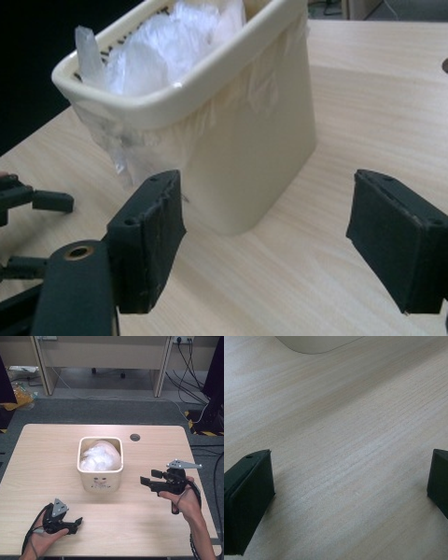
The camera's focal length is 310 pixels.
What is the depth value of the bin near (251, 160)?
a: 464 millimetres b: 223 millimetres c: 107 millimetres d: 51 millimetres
b
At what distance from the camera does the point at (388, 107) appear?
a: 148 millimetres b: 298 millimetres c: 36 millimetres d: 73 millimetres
b
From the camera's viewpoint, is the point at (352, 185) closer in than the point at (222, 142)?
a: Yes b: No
b
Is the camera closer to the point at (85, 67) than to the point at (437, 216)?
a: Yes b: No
b
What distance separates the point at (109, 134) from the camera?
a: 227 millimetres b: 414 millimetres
a
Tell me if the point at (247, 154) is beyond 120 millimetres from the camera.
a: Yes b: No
a
